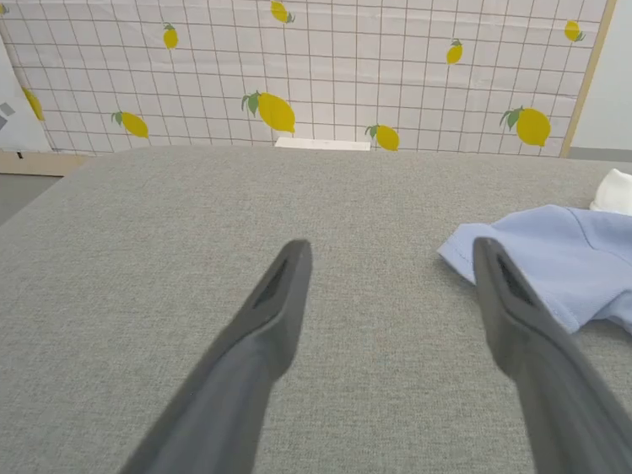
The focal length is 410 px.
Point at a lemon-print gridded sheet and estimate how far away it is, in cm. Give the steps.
Location: (400, 41)
Endpoints: (6, 44), (593, 44)
Span in pixels = 593 - 6 = 587 px
Actual span ≈ 124.4 cm
Distance = focal length × actual span / span in pixels = 410 × 124.4 / 587 = 86.9 cm
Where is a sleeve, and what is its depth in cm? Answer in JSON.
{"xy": [588, 284], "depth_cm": 24.6}
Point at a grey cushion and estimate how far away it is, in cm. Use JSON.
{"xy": [7, 390], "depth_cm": 21.0}
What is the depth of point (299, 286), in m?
0.093
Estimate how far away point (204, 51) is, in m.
0.856
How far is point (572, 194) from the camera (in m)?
0.384
